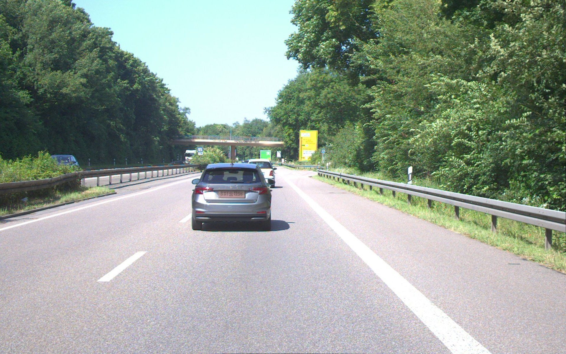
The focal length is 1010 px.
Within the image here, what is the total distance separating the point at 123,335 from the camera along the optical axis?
29.0 ft

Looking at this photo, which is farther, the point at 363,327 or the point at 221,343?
the point at 363,327

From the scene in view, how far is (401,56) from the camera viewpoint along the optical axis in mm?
37630

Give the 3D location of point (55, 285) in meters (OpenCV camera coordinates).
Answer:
(-2.71, 1.34, 12.14)

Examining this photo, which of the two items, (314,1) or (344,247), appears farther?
(314,1)

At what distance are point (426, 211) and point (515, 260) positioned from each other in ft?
40.0

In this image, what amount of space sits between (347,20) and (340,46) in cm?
134

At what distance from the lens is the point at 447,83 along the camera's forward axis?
30.5 meters

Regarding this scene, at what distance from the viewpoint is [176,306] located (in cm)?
1055

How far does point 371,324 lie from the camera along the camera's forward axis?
367 inches

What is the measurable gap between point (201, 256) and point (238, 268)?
174 cm

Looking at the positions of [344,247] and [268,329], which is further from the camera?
[344,247]

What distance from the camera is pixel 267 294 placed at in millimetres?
11475

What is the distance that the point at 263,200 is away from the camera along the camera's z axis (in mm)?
20160

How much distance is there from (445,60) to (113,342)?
24226 millimetres

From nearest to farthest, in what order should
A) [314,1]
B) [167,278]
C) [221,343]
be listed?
1. [221,343]
2. [167,278]
3. [314,1]

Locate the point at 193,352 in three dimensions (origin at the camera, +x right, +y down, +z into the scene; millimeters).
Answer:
(-698, 1421, 8077)

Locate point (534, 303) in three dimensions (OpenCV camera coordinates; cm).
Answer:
(272, 139, 1086)

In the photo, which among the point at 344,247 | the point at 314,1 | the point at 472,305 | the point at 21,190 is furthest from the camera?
the point at 314,1

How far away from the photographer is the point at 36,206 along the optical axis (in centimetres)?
2873

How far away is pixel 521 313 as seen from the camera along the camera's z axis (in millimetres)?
10052

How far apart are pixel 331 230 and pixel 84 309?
11.5m

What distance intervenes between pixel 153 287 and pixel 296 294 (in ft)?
5.81
